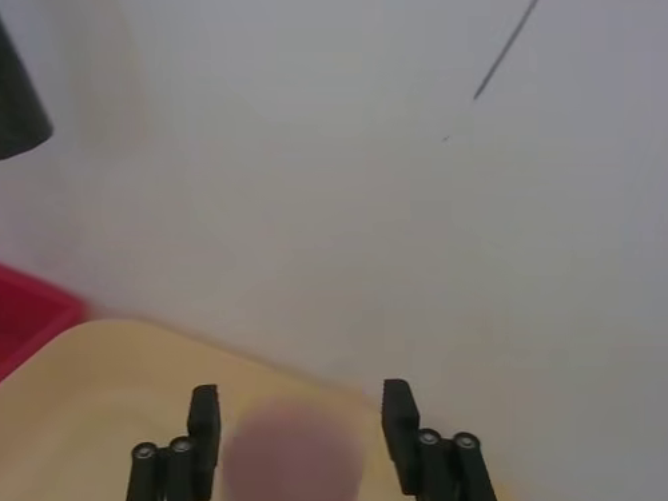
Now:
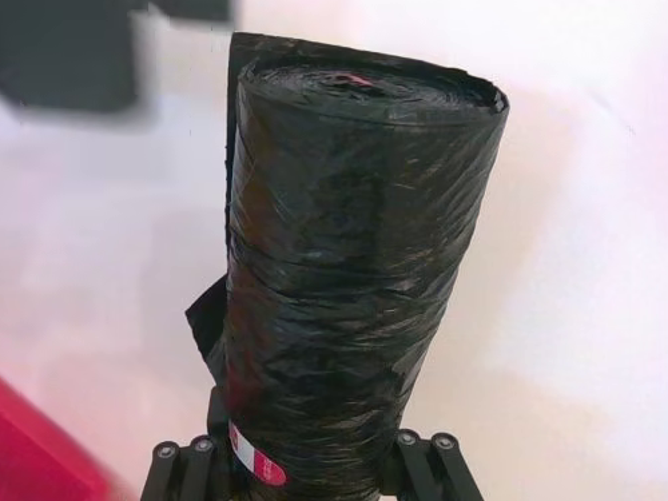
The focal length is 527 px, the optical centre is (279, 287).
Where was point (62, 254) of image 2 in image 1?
out of view
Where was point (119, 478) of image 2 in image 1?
[91, 302]
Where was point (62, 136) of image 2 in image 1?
out of view
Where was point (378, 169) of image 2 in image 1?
out of view
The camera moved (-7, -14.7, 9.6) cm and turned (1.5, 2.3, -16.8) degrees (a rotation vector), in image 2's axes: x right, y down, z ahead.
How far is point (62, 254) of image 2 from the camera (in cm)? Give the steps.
Same point in image 1: out of view, so can't triangulate
Estimated depth ≈ 28.9 cm
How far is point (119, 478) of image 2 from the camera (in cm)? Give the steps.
Same point in image 1: (91, 302)
Lens distortion: small
Without the rotation = (91, 302) rotated by (-1.5, -2.3, 16.8) degrees = (69, 257)
Shift in y = 257 - 478 = -221 px
Pixels from centre = 257 - 287 = -30 px
Depth = (focal length × move down - pixels from centre × move ahead) / shift = (527 × (-14.7) - (-30) × 9.6) / (-221) = (-7746.9 - (-288)) / (-221) = -7458.9 / (-221) = 33.8 cm
